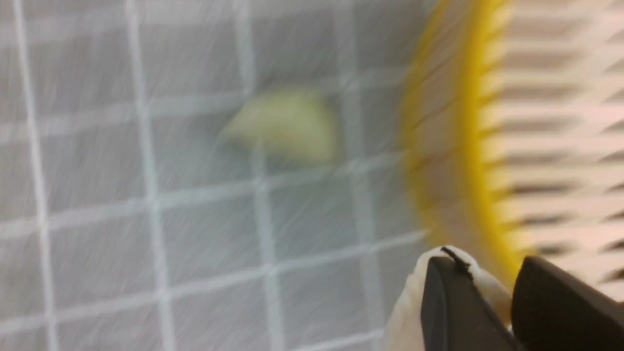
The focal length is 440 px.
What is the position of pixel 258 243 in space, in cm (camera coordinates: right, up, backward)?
(-2.7, -3.0, -21.2)

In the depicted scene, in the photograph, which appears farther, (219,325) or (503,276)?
(219,325)

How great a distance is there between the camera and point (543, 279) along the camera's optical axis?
10.2cm

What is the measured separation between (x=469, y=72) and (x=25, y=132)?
0.188 meters

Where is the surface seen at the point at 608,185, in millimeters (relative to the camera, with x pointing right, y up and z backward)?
(130, -2, -195)

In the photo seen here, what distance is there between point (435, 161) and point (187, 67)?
0.121m

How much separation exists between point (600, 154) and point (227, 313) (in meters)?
0.190

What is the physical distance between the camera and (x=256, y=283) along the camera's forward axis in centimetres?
21.2

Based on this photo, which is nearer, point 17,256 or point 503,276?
point 503,276

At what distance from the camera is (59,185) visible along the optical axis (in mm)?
197

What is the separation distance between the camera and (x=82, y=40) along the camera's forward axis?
198mm

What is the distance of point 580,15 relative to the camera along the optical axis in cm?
20.6

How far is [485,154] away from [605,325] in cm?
8.6

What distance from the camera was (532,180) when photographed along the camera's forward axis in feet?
0.626

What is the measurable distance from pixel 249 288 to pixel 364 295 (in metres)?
0.057

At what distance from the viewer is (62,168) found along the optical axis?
0.197 meters

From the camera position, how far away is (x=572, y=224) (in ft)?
0.615

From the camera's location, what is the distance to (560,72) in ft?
0.677

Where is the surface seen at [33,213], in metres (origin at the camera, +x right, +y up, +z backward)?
(-0.124, -0.015, -0.195)

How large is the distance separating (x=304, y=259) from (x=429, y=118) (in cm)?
8.9

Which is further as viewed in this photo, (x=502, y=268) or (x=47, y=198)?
(x=47, y=198)
